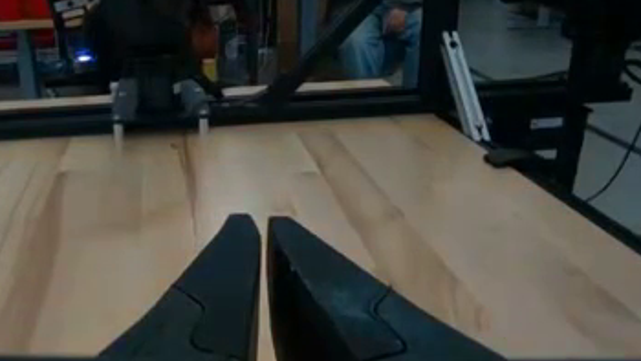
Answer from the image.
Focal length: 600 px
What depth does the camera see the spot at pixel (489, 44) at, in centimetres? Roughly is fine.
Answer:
Roughly 498 centimetres from the viewpoint.
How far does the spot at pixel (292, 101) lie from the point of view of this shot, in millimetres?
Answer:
Its depth is about 805 millimetres.
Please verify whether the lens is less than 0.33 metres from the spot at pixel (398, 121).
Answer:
nope
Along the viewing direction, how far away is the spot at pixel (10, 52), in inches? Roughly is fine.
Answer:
Around 124 inches.
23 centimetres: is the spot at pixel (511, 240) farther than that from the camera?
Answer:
yep
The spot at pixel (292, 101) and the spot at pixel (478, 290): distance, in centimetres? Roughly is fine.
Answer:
Looks like 43 centimetres.
